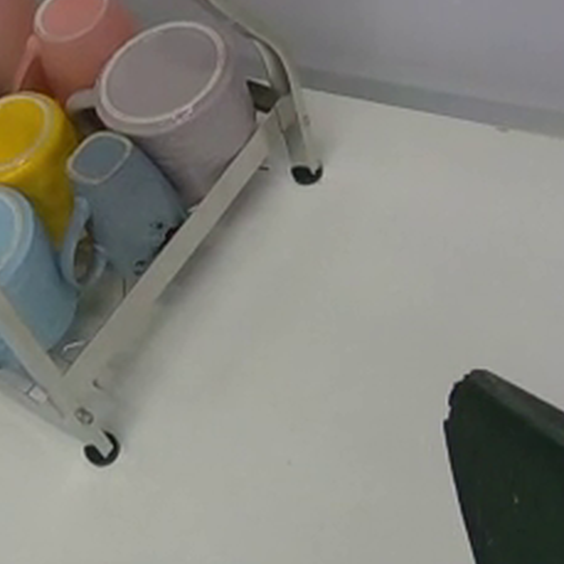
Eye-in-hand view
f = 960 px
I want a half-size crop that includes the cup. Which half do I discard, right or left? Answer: right
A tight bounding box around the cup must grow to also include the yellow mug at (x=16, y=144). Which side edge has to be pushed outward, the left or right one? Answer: left
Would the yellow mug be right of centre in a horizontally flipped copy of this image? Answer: yes
